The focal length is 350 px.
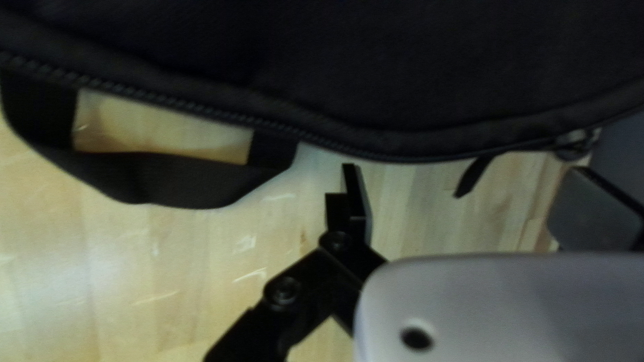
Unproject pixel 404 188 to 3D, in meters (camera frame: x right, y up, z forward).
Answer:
(0.061, -0.008, 0.244)

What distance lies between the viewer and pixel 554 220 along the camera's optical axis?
149 mm

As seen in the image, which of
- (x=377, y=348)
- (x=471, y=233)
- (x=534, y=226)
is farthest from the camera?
(x=534, y=226)

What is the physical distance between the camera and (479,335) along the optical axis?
6.4 cm

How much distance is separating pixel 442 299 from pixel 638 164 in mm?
525

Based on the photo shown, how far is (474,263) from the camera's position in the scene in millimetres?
78

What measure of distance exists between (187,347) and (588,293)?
0.207 metres

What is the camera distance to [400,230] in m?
0.257

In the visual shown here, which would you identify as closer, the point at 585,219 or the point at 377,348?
the point at 377,348

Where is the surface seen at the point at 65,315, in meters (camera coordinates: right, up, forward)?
(-0.124, -0.069, 0.174)

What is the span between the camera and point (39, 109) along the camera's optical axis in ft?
0.458

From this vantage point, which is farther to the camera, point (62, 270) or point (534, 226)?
point (534, 226)

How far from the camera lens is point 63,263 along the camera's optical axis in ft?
0.543

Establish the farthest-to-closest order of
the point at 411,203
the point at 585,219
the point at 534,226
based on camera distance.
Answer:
the point at 534,226 > the point at 411,203 > the point at 585,219

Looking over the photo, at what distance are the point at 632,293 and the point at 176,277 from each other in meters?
0.188

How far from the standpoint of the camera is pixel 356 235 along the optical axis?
0.109 meters

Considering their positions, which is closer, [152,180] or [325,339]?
[152,180]

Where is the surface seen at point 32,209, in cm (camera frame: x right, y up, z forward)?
(-12.3, -1.4, 15.3)

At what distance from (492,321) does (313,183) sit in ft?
0.495

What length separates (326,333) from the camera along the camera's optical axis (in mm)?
258

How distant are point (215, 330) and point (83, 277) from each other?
0.082 meters

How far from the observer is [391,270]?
78 millimetres

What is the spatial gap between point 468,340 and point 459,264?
0.060ft
